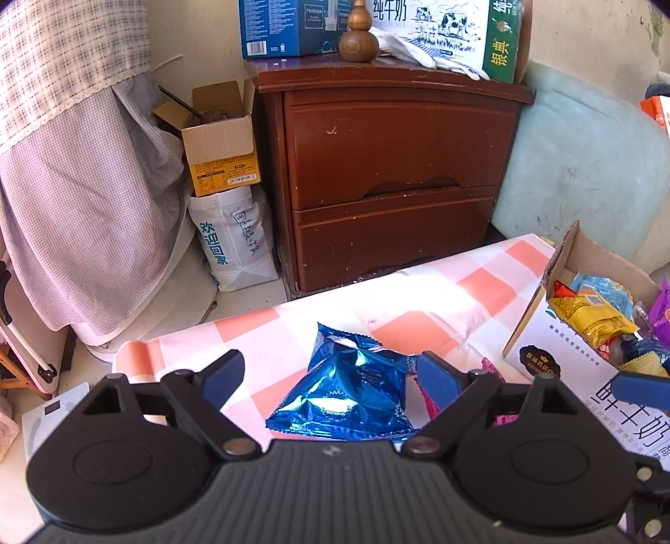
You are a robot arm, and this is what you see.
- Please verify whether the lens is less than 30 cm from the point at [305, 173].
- No
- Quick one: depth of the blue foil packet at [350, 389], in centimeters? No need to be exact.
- 17 cm
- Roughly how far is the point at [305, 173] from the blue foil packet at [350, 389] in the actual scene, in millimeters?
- 350 mm
